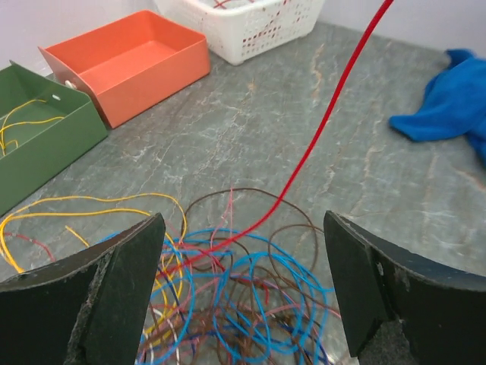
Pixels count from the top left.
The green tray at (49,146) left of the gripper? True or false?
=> true
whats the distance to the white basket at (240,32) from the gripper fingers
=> 391 mm
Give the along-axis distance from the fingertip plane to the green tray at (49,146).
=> 176 mm
